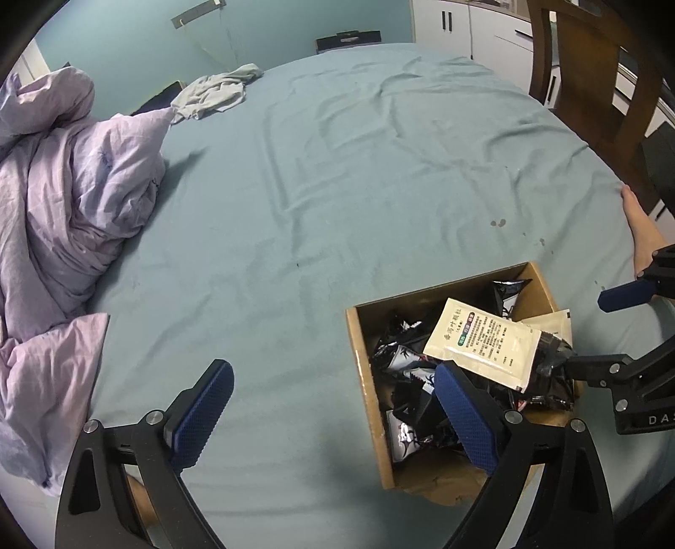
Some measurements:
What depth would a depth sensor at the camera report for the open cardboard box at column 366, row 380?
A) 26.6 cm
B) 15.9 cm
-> B
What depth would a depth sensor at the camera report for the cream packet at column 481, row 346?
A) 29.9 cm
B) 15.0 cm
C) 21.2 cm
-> B
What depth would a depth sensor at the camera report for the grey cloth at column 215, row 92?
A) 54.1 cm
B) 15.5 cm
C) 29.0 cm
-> A
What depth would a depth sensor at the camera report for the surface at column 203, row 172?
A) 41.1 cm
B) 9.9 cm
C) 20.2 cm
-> A
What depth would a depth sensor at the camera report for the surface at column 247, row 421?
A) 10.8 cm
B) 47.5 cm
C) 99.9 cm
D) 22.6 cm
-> D
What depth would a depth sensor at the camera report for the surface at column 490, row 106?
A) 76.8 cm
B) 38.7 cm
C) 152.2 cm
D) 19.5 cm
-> B
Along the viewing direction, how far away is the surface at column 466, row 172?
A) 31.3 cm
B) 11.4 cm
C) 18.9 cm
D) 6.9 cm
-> A
